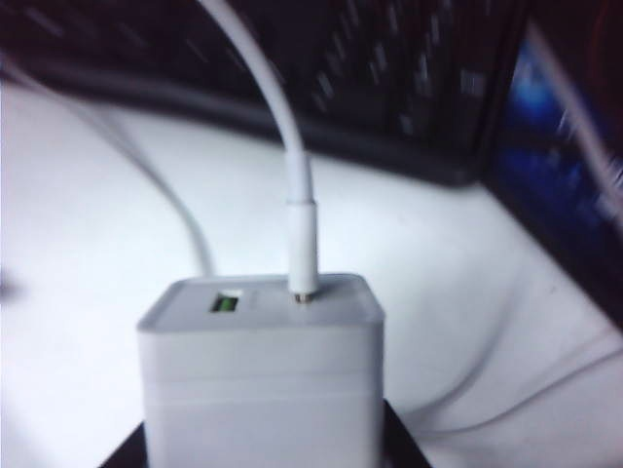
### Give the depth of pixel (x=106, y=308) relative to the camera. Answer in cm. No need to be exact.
21

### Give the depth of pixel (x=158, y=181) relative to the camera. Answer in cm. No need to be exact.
22

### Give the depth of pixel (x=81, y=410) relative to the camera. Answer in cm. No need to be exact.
20

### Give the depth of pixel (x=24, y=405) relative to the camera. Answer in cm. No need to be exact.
21

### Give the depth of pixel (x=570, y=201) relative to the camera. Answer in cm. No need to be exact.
21

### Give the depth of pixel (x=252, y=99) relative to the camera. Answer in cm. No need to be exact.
20

